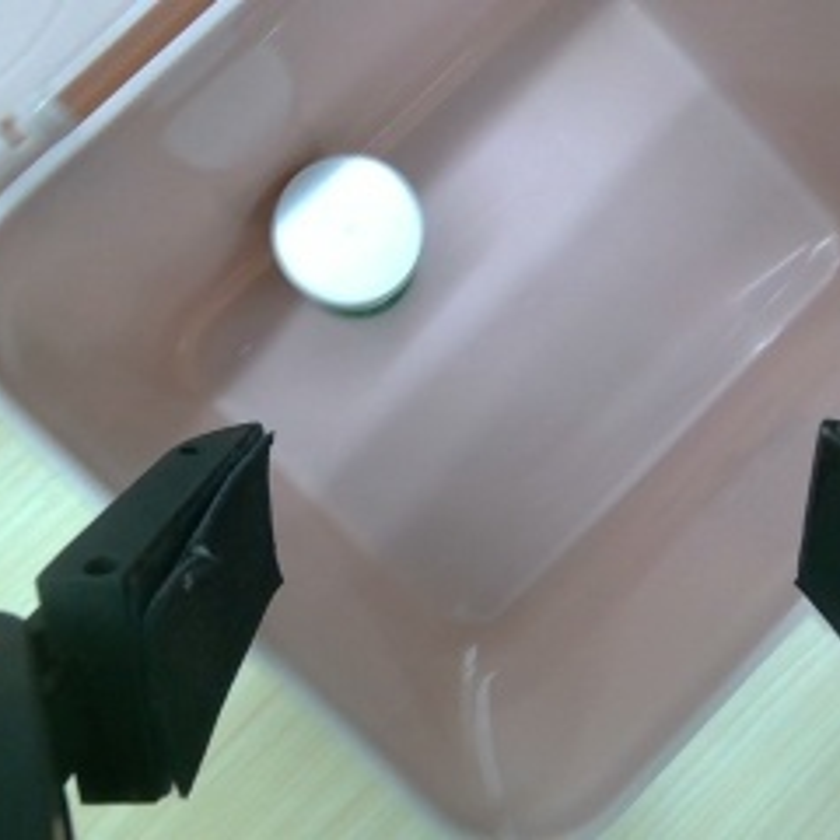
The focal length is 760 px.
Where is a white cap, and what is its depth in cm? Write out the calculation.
Position in the image: (348, 236)
Opposite edges: (324, 305), (373, 159)
Size in pixels = √((373 - 324)² + (305 - 159)²) = 154 px
True size ≈ 4.2 cm
Depth = focal length × true size / size in pixels = 760 × 4.2 / 154 = 20.7 cm
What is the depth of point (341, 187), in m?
0.204
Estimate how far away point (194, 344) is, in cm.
25.3
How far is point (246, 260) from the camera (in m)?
0.252
